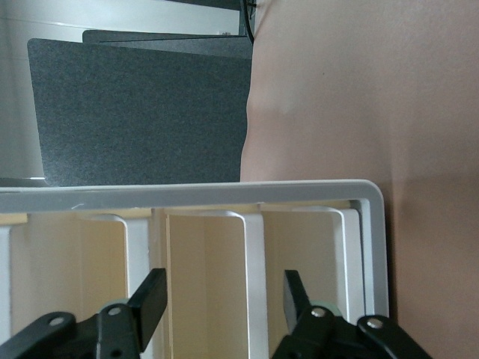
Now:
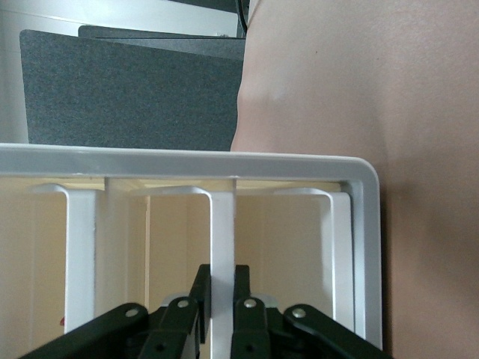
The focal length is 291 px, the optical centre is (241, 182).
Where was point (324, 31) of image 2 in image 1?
[330, 56]
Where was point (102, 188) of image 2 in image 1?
[149, 215]
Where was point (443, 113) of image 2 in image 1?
[436, 145]
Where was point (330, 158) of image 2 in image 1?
[341, 182]
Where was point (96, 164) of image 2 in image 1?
[149, 199]
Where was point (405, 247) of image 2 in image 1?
[407, 256]
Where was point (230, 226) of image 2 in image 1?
[258, 244]
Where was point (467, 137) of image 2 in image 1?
[455, 167]
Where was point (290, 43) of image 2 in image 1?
[298, 61]
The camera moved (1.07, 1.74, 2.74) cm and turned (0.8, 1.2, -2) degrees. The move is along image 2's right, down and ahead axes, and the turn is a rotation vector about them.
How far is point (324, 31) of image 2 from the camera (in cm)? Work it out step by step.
Match in image 1: (330, 56)
Lens distortion: small
Corrected for the turn = (330, 56) rotated by (-0.8, -1.2, 2) degrees = (327, 65)
Disparity in y = 65 - 31 = 34 px
Pixels from centre = 65 - 182 = -117 px
Depth = (focal length * move down - pixels from centre * move ahead) / disparity = (291 * 1.74 - (-117) * 2.74) / 34 = (506.34 - (-320.58)) / 34 = 826.92 / 34 = 24.3 cm
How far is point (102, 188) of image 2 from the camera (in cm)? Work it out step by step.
Match in image 1: (149, 215)
Lens distortion: small
Corrected for the turn = (149, 215) rotated by (-0.8, -1.2, 2) degrees = (141, 216)
Disparity in x = 141 - 102 = 39 px
Pixels from centre = 141 - 241 = -100 px
Depth = (focal length * move right - pixels from centre * move ahead) / disparity = (291 * 1.07 - (-100) * 2.74) / 39 = (311.37 - (-274)) / 39 = 585.37 / 39 = 15.0 cm
